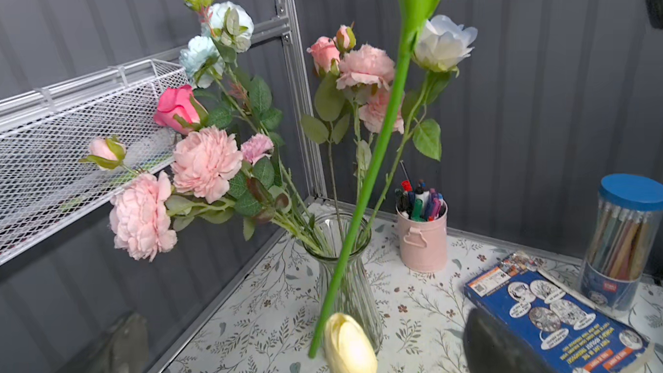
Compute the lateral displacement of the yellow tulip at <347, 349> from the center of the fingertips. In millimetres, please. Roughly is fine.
The lateral move that lines the hand up with the yellow tulip at <347, 349> is 30 mm to the right.
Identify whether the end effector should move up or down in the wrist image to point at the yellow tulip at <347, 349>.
To point right at the yellow tulip at <347, 349>, the image-frame shift for the gripper is down.
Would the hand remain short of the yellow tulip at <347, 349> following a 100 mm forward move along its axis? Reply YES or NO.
NO
